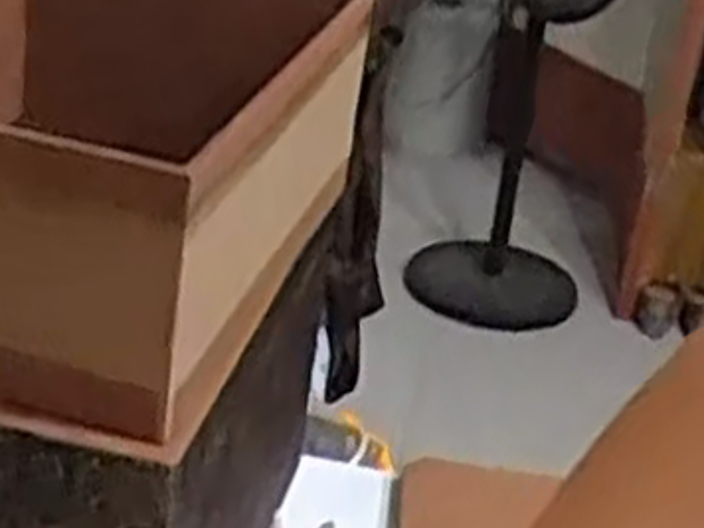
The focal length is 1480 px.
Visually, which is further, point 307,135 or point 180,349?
point 307,135

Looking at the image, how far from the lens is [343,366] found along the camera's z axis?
7.166 ft

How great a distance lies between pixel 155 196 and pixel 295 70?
13.1 cm

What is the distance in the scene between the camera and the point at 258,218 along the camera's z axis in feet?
2.489

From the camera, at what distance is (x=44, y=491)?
2.258ft

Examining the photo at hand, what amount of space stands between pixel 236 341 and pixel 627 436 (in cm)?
52.1

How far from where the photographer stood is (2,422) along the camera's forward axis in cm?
67.9

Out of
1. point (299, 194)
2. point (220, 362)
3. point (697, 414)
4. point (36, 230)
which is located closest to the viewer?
point (697, 414)

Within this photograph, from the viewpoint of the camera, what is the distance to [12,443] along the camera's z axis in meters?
0.680

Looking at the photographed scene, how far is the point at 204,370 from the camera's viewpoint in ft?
2.426

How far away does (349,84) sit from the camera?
930mm

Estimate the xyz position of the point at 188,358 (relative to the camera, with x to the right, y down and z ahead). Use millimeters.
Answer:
(-80, 47, 724)

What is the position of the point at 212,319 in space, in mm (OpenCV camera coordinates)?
(-69, 27, 727)

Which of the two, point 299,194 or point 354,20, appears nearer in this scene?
point 299,194

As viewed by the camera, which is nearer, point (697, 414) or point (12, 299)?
point (697, 414)

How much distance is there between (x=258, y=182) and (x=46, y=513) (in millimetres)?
193

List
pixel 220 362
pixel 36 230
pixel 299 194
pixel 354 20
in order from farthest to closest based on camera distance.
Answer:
pixel 354 20 > pixel 299 194 > pixel 220 362 > pixel 36 230

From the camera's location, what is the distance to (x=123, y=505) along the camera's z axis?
685 millimetres

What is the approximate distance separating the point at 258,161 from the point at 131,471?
0.167 m

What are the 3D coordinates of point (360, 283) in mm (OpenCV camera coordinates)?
(12, 28, 2093)

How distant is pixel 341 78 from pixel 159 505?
32.0 cm

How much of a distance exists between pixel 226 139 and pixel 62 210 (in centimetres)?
8.4

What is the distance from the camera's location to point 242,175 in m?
0.713
